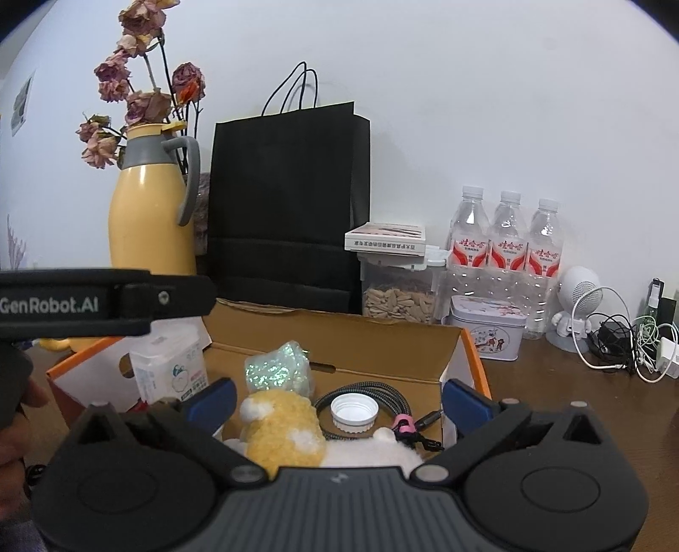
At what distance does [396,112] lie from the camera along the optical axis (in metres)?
0.450

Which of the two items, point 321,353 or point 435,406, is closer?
point 435,406

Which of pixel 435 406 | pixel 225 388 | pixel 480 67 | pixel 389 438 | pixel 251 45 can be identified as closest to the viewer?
pixel 225 388

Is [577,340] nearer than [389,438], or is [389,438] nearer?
[389,438]

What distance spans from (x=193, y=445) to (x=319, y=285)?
39.6 centimetres

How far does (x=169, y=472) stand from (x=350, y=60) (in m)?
0.609

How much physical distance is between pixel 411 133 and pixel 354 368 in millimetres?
382

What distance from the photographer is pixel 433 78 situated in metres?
0.410

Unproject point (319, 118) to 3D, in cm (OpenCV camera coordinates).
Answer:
(-3.0, -26.2, 38.4)

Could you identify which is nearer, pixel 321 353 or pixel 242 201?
pixel 321 353

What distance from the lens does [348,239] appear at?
377mm

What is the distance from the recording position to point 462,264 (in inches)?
17.56

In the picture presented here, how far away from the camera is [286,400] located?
20.6cm

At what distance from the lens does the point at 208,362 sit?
35.7 cm

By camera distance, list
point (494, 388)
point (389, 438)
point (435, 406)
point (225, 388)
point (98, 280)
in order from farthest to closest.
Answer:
1. point (494, 388)
2. point (435, 406)
3. point (389, 438)
4. point (225, 388)
5. point (98, 280)

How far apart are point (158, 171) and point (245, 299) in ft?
0.815

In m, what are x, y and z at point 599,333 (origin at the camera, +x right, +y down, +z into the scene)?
(0.443, 0.047, 0.404)

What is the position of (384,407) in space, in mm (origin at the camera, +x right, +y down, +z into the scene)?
(42, 98, 293)

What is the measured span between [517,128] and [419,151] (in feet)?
0.578

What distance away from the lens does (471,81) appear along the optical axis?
1.287 feet

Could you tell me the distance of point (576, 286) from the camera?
1.270ft

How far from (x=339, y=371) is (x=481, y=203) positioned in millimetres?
326

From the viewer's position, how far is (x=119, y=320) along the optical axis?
9.2cm
